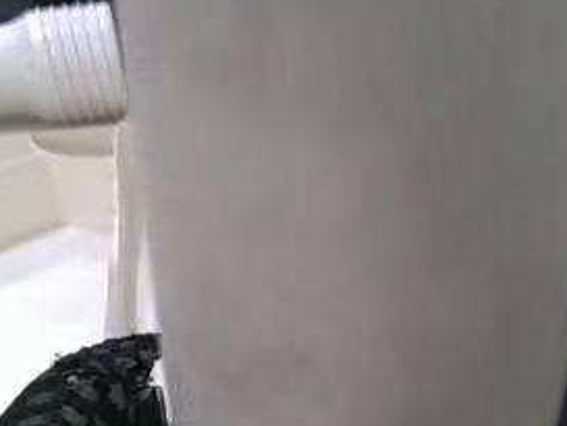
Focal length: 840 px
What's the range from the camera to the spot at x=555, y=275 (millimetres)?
I'd estimate 61 mm.
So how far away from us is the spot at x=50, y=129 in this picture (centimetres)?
It's about 31.4 cm away.
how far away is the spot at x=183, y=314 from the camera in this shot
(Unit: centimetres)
Around 6.5 cm.
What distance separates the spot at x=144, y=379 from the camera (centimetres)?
I'd estimate 8.7 cm.
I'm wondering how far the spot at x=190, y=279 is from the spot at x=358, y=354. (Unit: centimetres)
Best guess: 1.4 cm.
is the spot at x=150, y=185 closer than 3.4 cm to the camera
No.
